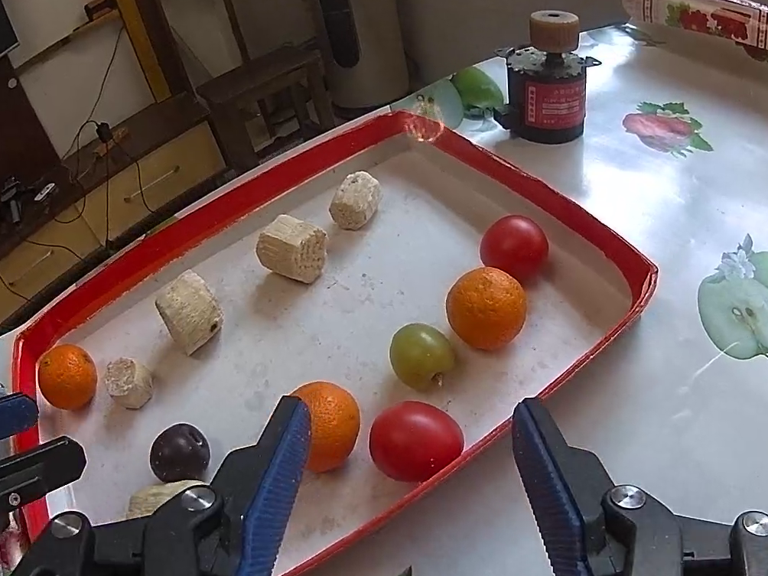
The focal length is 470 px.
Does the red tomato at column 415, row 437 span less than 0.55 in in width? Answer yes or no. Answer: No
Is the red tomato at column 415, row 437 positioned on the right or on the left of the red-rimmed tray at column 288, row 333, as seen in the image? Answer: right
Imagine someone sliding the red tomato at column 415, row 437 over to the cork lid. Right or left, in the image? Answer: right
Considering only the image's vertical axis, to reach the red tomato at column 415, row 437, which way does the red-rimmed tray at column 288, row 333 need to move? Answer: down
Is the cork lid located up or down from the red-rimmed tray at column 288, row 333, as seen in the picture? Answer: up
